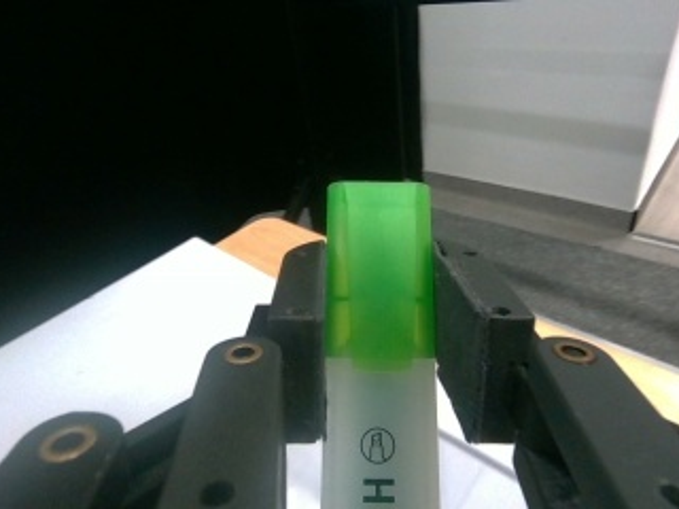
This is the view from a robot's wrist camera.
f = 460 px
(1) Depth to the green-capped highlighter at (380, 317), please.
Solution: 0.1 metres
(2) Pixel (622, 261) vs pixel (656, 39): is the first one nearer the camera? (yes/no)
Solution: No
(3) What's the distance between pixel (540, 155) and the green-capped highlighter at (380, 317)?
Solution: 1.6 metres
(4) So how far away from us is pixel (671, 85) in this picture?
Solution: 1.3 metres
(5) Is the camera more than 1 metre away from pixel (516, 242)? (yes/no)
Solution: Yes
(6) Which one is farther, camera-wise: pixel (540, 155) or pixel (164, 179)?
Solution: Pixel (540, 155)
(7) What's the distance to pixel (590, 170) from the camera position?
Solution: 1.4 metres
